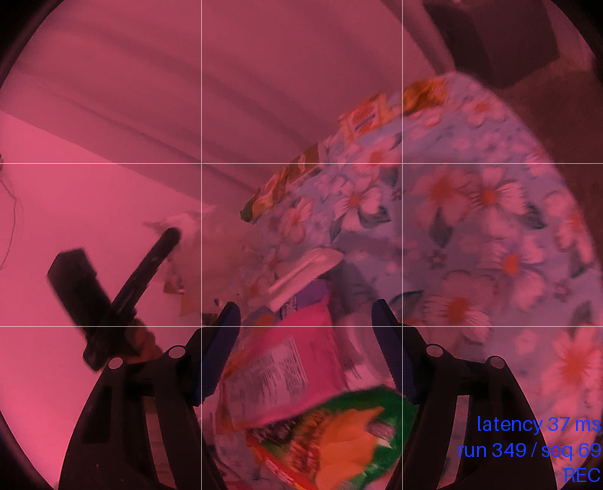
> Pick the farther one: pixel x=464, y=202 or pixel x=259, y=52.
Pixel x=259, y=52.
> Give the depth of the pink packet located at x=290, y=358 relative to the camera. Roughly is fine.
181 millimetres.
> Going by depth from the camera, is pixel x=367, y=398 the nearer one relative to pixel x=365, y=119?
Yep.
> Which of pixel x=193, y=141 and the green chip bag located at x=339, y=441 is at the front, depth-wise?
The green chip bag located at x=339, y=441.
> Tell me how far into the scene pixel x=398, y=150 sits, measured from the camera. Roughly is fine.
251 millimetres.
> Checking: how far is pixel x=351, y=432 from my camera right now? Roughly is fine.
159 millimetres.
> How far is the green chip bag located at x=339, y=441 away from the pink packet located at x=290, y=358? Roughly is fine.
98 millimetres.
